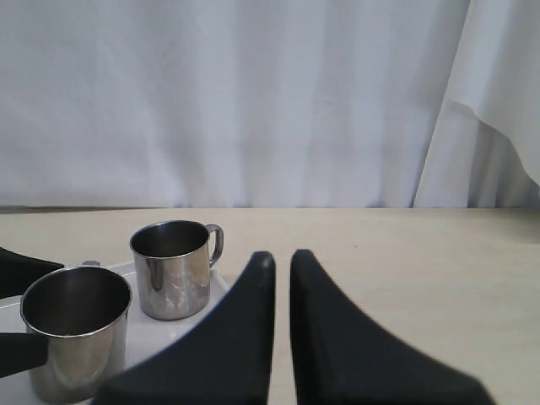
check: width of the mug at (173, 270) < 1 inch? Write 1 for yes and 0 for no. 0
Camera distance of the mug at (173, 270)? 16.5 inches
